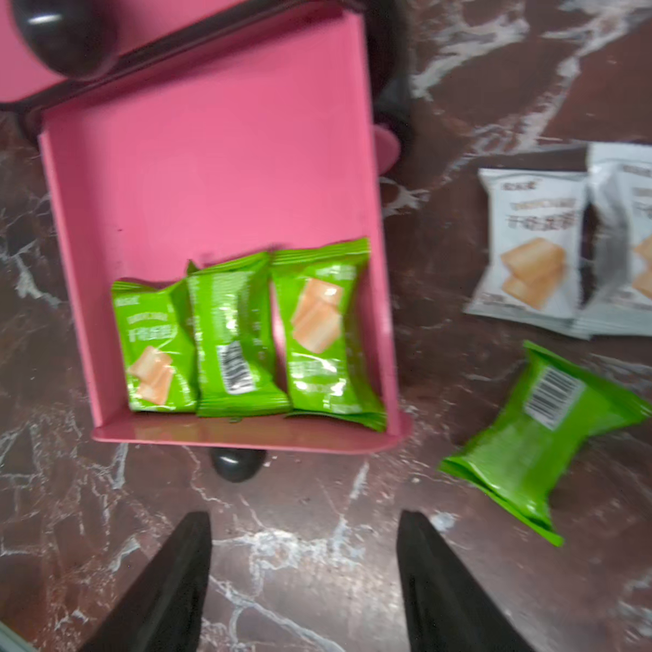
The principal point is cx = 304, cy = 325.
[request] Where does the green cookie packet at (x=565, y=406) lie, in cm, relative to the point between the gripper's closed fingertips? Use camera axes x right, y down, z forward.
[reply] 11.2, -1.7, 6.0
